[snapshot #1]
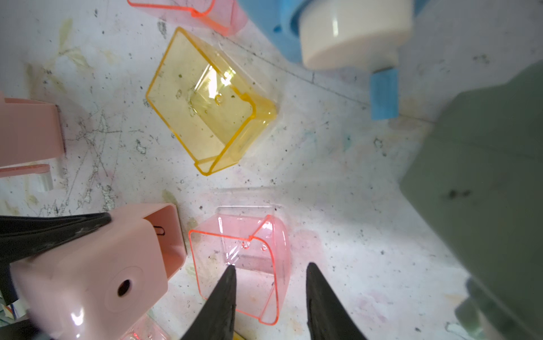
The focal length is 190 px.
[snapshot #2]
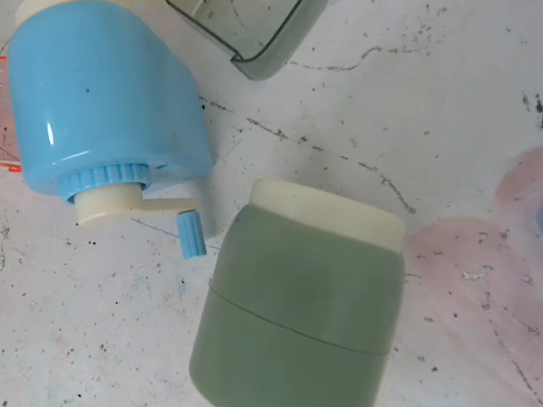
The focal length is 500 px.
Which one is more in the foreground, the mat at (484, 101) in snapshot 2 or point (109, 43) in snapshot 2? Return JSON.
{"result": "point (109, 43) in snapshot 2"}
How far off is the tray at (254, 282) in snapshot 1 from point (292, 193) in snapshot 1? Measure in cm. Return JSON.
{"result_cm": 8}
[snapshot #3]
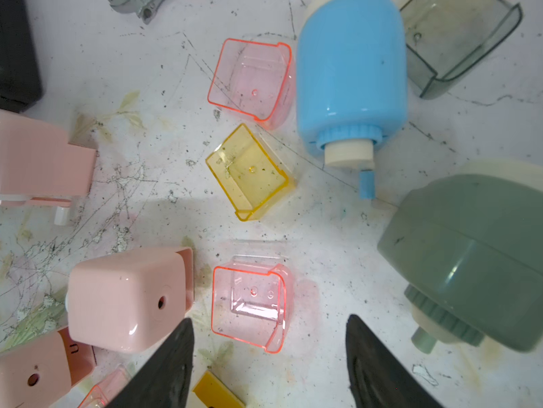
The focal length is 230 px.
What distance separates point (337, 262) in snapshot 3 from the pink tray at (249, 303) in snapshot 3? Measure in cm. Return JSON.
{"result_cm": 9}
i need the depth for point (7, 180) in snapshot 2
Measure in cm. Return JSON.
{"result_cm": 26}
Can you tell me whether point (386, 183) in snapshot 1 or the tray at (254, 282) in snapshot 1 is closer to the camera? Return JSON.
{"result": "point (386, 183) in snapshot 1"}
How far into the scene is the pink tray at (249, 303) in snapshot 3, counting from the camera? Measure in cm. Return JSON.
{"result_cm": 21}
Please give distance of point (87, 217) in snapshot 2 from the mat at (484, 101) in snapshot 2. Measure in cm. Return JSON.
{"result_cm": 16}
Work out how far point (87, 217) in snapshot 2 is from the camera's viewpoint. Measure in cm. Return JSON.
{"result_cm": 17}
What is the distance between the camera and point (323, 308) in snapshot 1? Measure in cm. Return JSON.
{"result_cm": 7}
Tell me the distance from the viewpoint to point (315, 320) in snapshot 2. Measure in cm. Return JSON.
{"result_cm": 14}
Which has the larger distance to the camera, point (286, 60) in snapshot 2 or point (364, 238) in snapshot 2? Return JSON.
{"result": "point (286, 60) in snapshot 2"}
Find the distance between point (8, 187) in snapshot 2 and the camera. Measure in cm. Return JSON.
{"result_cm": 26}
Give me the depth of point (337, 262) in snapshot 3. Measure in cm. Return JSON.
{"result_cm": 19}
